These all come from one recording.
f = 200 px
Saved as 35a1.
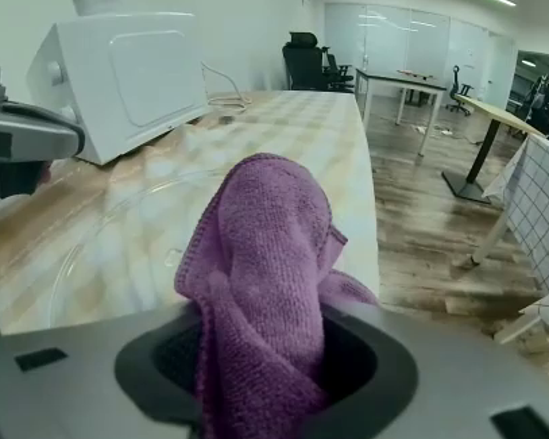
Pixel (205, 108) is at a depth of 44.7 cm.
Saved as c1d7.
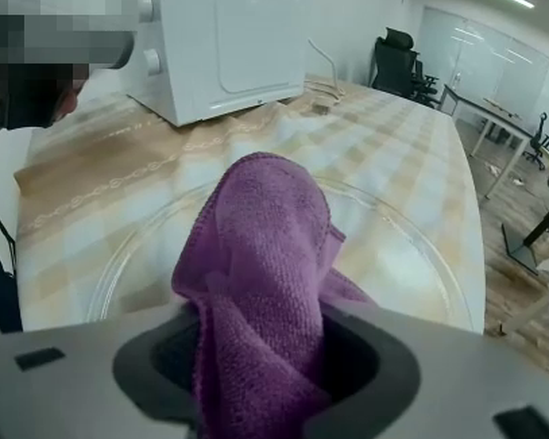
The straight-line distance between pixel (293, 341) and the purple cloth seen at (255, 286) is 2.4 cm.
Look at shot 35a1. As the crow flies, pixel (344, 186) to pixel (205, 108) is 41.1 cm.
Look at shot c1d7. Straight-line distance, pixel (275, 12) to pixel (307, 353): 41.9 cm.
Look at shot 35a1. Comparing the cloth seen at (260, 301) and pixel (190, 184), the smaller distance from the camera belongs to the cloth seen at (260, 301).
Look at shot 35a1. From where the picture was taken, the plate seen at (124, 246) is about 16.5 cm away.
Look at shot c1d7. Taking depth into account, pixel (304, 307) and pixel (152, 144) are 29.3 cm apart.
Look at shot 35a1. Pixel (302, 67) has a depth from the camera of 170.1 cm.
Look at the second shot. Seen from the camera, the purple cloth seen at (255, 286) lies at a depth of 7.5 cm.
